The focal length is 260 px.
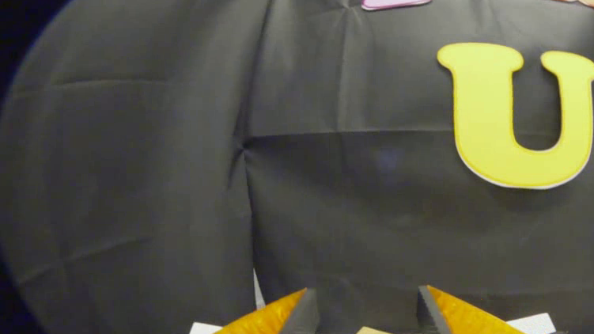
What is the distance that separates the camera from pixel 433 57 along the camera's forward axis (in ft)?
1.42

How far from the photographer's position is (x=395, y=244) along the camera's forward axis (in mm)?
493

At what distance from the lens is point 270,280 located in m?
0.74

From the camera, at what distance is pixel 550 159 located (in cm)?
28.8

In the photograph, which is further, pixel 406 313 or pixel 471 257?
pixel 406 313

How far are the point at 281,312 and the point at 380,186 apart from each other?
0.44m

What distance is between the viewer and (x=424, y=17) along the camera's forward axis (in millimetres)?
444

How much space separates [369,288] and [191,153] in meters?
0.59

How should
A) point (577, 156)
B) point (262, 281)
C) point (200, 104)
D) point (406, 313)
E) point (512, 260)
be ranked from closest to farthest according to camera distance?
point (577, 156)
point (512, 260)
point (406, 313)
point (200, 104)
point (262, 281)

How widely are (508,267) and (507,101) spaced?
0.40 m

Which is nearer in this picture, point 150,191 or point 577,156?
point 577,156

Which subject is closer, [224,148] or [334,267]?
[334,267]

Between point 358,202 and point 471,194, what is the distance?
0.24m

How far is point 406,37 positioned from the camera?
0.47m

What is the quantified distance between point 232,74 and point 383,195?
569 millimetres

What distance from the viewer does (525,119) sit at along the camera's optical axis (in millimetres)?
323

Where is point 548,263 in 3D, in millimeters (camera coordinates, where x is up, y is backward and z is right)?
(-229, -287, 505)

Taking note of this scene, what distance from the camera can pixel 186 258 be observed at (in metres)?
0.58

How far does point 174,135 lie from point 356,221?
498 mm

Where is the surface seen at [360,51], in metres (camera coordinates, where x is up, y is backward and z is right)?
(0.322, -0.545, 0.134)

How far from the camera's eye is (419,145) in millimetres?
458

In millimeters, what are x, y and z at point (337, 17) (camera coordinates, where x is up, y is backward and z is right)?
(480, -596, 78)

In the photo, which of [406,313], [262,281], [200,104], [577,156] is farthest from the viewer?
[262,281]
